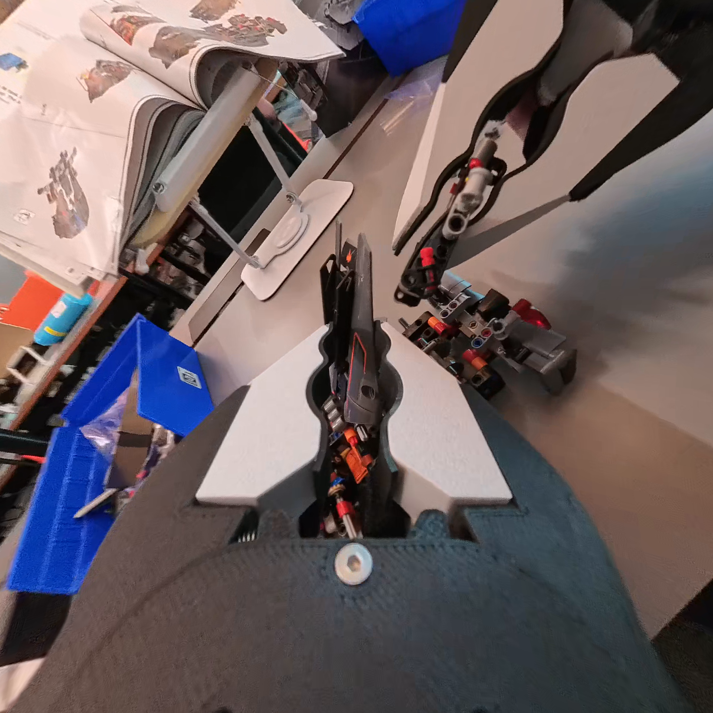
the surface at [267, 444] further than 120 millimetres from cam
No.
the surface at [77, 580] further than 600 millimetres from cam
No.
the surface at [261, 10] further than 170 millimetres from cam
Yes.
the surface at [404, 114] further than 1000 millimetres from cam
No.
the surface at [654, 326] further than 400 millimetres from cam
No.
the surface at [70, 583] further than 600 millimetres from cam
No.
